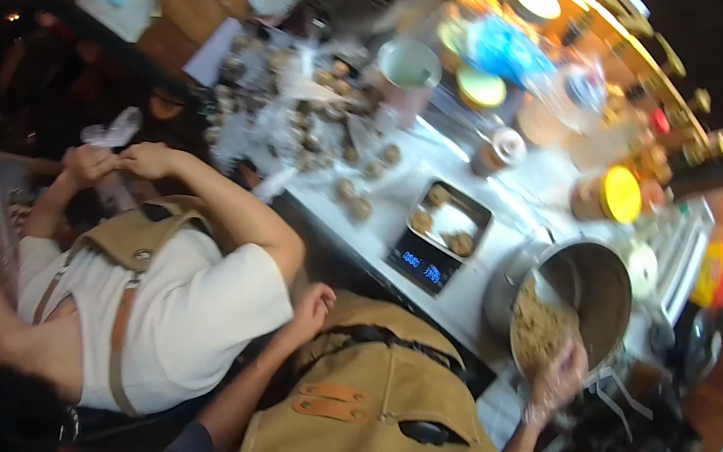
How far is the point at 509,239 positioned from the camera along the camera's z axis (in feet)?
1.988

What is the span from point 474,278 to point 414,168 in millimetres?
249

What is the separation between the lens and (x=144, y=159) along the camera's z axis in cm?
36.7

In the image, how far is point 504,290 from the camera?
51.0 centimetres

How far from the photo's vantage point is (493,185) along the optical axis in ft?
2.011

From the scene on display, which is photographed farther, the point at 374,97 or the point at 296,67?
the point at 374,97

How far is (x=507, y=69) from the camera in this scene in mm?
477

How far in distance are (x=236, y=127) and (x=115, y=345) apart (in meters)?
0.483

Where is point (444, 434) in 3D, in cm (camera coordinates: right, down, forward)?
(7.9, 19.0, 24.6)

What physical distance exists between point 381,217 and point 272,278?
288mm

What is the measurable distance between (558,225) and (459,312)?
11.18 inches

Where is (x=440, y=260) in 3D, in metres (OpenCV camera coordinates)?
(0.147, 0.063, 0.588)

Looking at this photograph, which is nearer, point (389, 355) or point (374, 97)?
point (389, 355)

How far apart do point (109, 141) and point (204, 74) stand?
304 mm

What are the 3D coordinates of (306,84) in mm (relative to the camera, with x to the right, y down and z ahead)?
(-91, -240, 509)

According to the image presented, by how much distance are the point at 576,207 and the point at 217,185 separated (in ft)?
2.216

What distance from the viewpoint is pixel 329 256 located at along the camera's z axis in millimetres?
700

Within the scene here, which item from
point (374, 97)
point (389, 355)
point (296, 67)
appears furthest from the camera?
point (374, 97)

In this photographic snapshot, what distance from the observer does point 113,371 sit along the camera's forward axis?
0.237 m

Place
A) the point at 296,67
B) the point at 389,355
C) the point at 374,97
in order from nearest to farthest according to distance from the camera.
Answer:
the point at 389,355, the point at 296,67, the point at 374,97

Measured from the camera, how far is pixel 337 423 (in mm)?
243

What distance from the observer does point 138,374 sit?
9.42 inches
